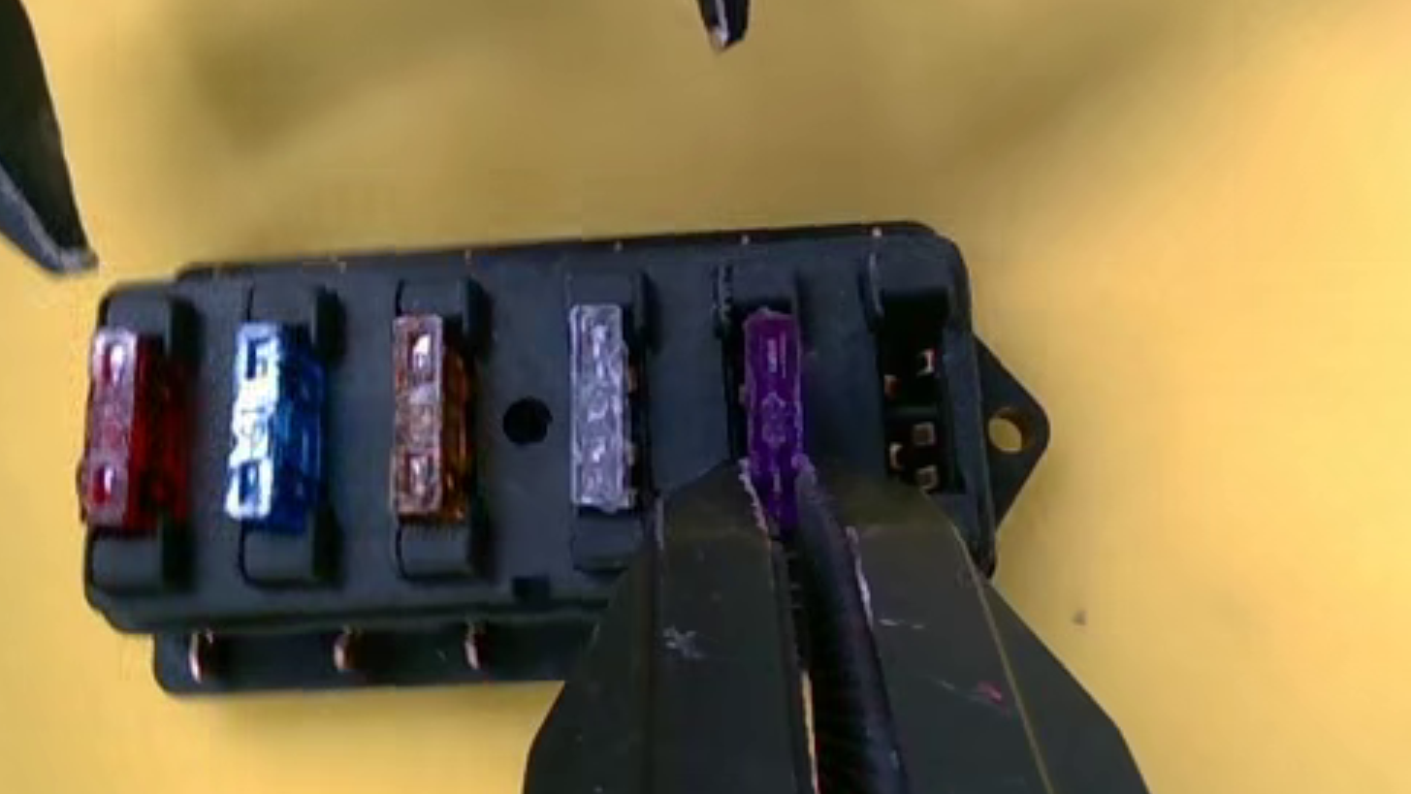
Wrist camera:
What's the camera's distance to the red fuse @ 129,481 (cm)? Somewhere near 11.5 cm.
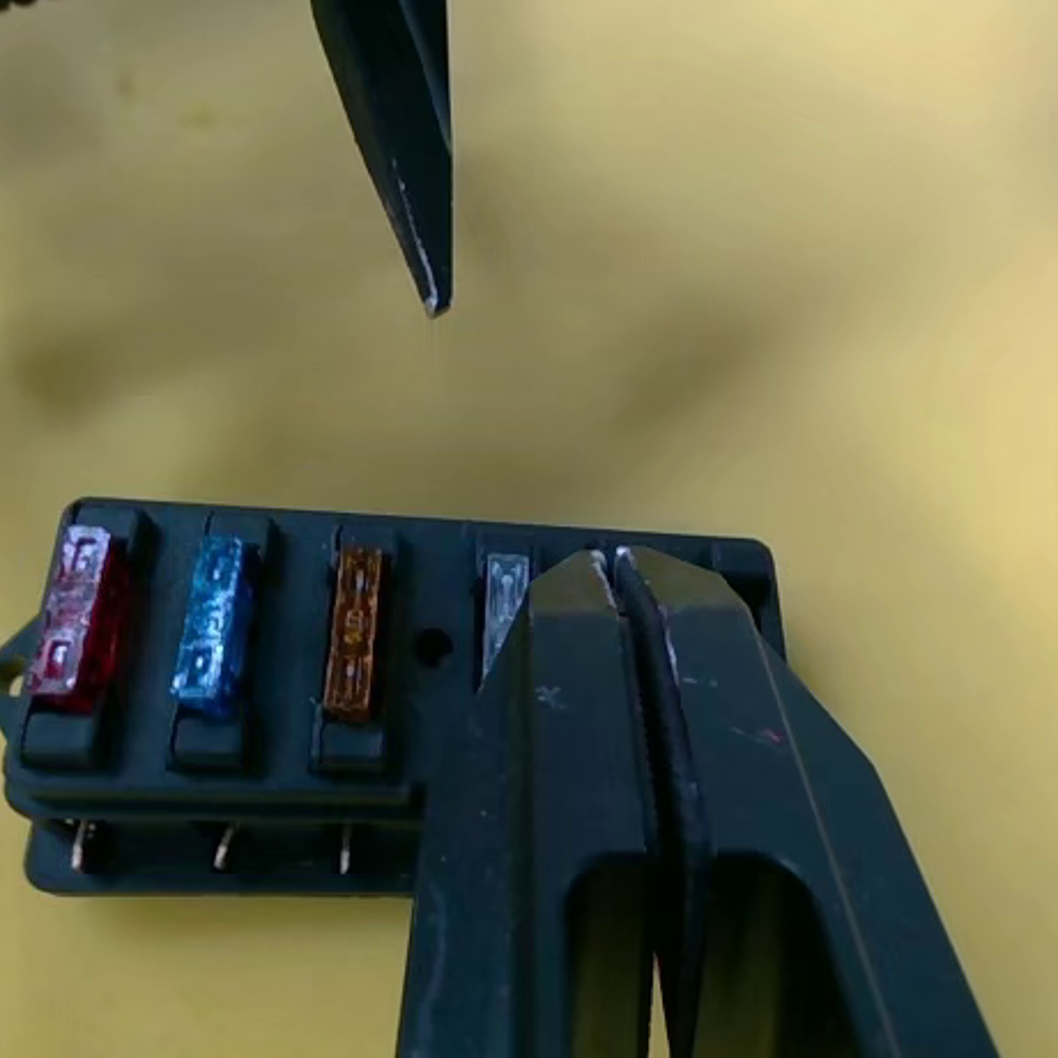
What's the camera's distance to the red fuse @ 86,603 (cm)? Somewhere near 11.0 cm.
